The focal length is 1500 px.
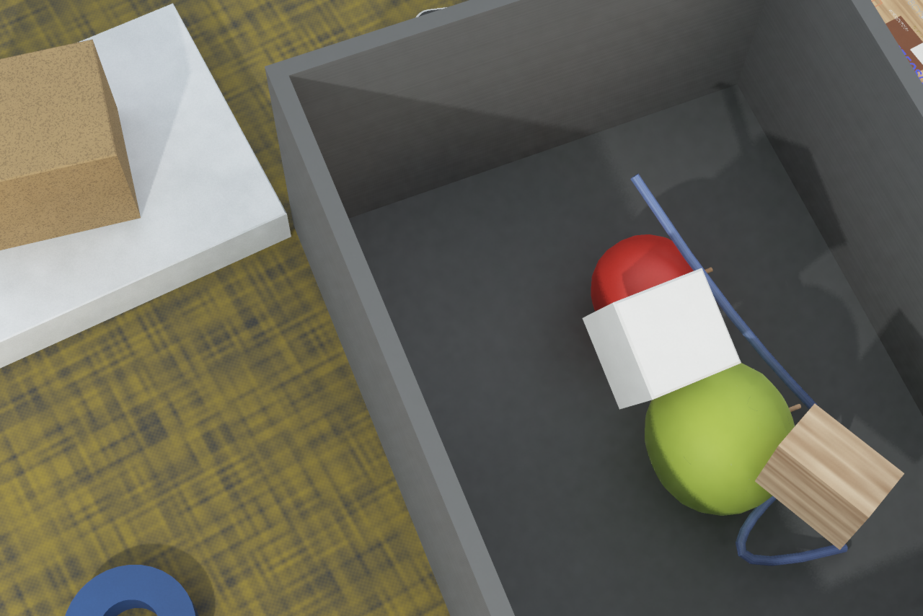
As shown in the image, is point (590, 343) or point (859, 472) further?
point (590, 343)

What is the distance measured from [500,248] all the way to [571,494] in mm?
156

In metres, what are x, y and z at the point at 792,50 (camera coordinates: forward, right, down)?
(0.848, 0.187, -0.146)

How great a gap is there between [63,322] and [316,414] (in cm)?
15.2

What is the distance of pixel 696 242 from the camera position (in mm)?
892

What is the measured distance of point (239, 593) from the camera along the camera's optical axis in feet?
2.637

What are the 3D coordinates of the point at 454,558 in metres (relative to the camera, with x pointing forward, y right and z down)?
(0.687, -0.003, 0.115)

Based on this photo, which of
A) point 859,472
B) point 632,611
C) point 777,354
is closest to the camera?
point 859,472

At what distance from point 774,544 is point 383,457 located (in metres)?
0.220

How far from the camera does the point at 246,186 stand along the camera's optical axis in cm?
87.1

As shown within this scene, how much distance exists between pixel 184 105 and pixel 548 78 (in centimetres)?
22.0

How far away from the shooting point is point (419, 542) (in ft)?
2.681

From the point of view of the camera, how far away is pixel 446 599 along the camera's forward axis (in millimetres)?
789

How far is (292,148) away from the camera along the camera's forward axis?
2.459 feet

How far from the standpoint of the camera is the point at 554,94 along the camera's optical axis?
859 millimetres

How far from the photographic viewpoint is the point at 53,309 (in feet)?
2.745

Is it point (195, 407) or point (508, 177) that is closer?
point (195, 407)
